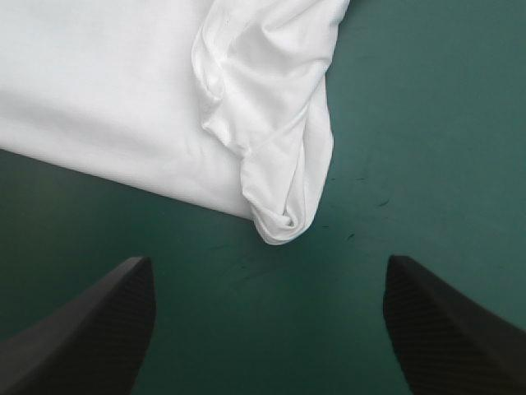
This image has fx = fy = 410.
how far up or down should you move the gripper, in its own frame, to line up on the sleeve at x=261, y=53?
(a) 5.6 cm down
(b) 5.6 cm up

b

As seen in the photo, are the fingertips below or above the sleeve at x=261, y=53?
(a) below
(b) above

a

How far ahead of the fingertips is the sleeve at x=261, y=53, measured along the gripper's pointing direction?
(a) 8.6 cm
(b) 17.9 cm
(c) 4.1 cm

b

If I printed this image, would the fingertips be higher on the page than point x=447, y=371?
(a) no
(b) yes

b

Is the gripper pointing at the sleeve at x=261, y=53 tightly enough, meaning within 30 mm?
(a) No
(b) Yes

a

